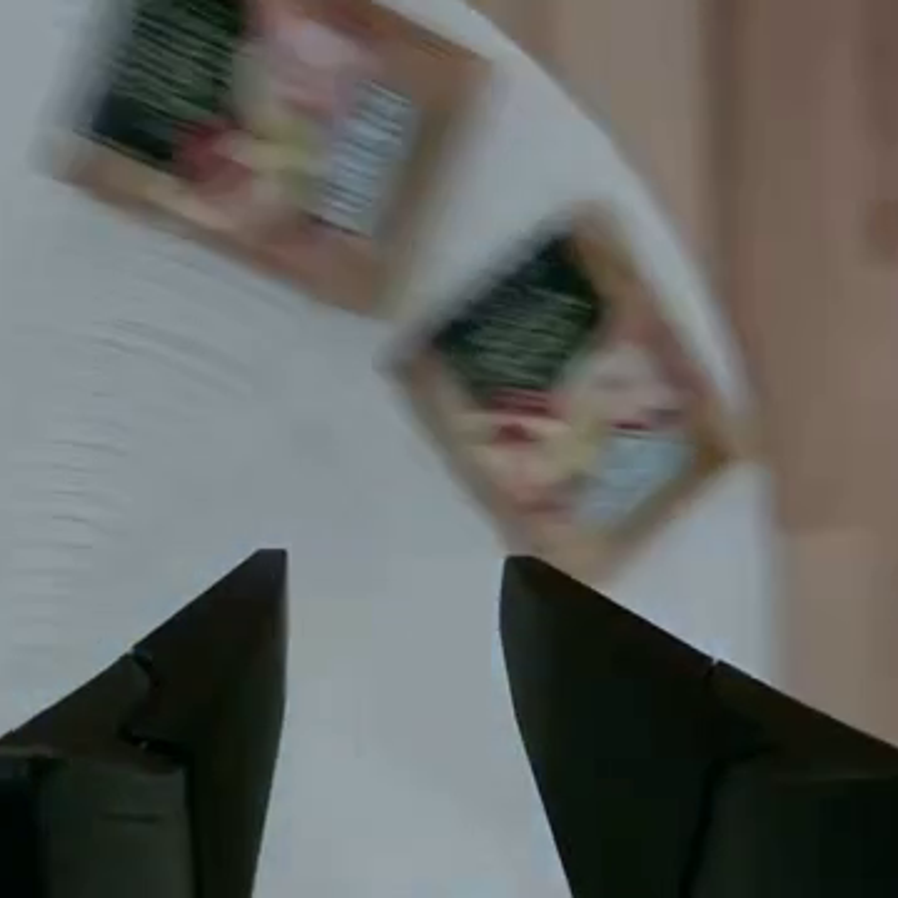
the brown vanilla tea packet located at [273, 115] side-to-side offset from the jaws (cm; positive means right): -2.5
Fingers up or down in cam image for the brown vanilla tea packet located at [273, 115]: up
the brown vanilla tea packet located at [273, 115] depth along approach from the gripper tips (cm): 10.5
